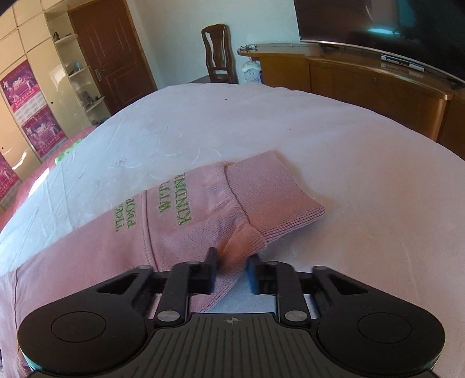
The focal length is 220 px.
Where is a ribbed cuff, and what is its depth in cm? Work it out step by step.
Location: (270, 192)
Edges: (242, 209), (295, 179)
Size in the image = √((295 − 242)² + (209 − 179)²) = 61 px
True size ≈ 5.8 cm
Depth = focal length × true size ÷ size in the image = 220 × 5.8 ÷ 61 = 20.9 cm
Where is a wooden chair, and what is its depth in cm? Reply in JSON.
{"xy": [218, 55], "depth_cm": 185.1}
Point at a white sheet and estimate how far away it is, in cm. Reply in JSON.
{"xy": [291, 131], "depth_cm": 26.5}
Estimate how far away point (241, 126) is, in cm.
29.6
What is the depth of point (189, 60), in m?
2.21
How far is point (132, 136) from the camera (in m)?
0.38
